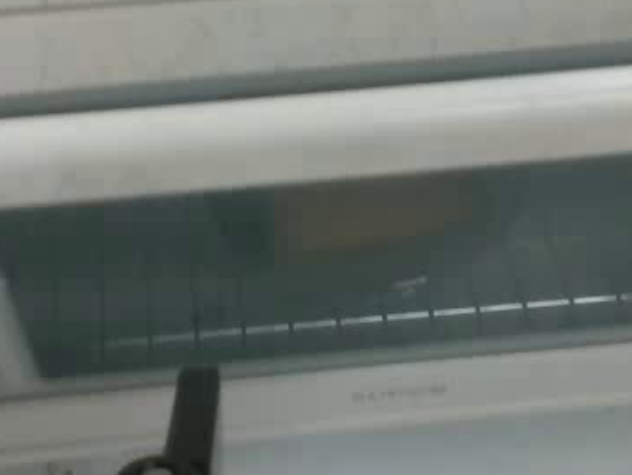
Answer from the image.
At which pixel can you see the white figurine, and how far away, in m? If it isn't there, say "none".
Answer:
none
